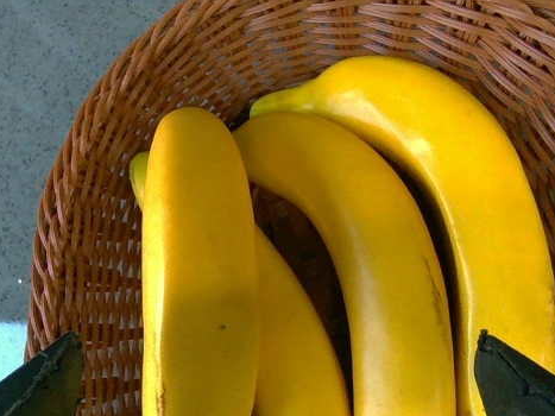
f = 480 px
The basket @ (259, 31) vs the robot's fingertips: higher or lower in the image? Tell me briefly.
In the image, the basket @ (259, 31) appears higher than the robot's fingertips.
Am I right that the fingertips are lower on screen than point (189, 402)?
No.
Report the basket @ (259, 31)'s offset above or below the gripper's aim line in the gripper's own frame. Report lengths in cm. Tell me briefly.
It's 4.5 cm up.
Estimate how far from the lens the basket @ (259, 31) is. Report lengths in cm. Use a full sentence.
The camera sees the basket at a depth of 21.6 cm.
